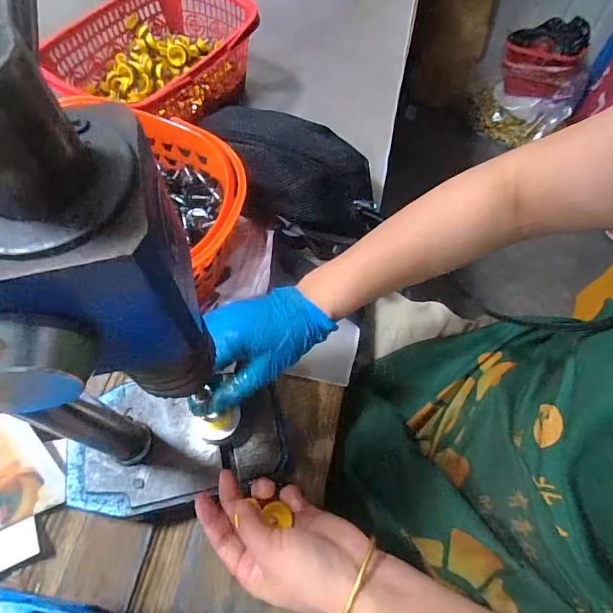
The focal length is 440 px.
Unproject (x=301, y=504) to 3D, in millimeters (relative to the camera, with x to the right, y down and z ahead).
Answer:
(-3, 147, 327)

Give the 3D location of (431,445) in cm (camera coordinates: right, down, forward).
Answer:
(12.6, 14.0, 44.1)

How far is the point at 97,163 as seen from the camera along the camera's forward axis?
13.7cm

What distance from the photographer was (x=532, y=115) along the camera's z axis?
4.511 feet

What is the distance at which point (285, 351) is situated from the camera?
1.180 feet

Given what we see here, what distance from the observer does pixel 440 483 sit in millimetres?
404

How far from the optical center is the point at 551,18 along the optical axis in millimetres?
1305

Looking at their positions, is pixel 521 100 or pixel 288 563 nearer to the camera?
pixel 288 563

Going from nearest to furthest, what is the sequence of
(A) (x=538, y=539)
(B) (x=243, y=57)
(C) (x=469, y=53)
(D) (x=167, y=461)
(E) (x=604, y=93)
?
(A) (x=538, y=539)
(D) (x=167, y=461)
(B) (x=243, y=57)
(E) (x=604, y=93)
(C) (x=469, y=53)

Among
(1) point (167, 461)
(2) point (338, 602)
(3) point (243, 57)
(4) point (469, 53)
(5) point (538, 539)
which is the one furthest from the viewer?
(4) point (469, 53)

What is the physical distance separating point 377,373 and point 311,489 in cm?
16.1

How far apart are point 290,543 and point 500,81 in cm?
156.6

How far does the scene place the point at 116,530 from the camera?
0.421 meters

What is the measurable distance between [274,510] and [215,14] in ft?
2.205

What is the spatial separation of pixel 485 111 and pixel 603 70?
1.100ft

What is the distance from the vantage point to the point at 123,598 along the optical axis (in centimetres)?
39.4

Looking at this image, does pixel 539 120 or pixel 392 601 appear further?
pixel 539 120

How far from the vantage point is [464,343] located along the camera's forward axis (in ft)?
1.619

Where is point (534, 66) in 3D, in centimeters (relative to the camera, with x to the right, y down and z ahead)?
(70.2, -74.0, 133.3)

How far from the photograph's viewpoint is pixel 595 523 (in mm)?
264

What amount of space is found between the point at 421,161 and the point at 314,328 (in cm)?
135.0

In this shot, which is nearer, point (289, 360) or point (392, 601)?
point (392, 601)

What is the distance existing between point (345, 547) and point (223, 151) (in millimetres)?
383
